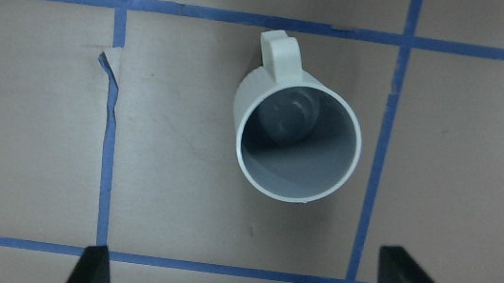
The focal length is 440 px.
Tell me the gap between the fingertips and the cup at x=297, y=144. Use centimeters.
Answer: 23.1
